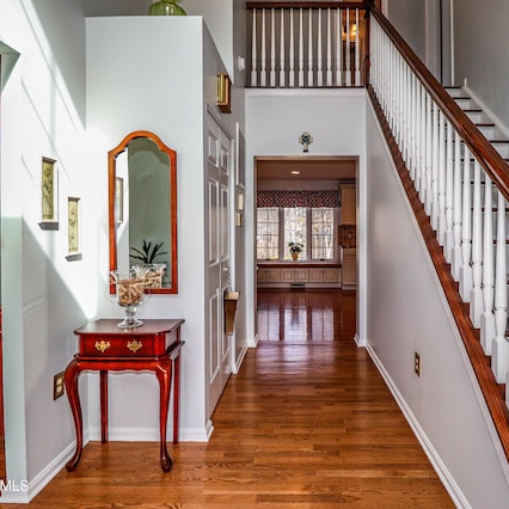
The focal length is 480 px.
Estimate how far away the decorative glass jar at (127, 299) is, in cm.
266.1
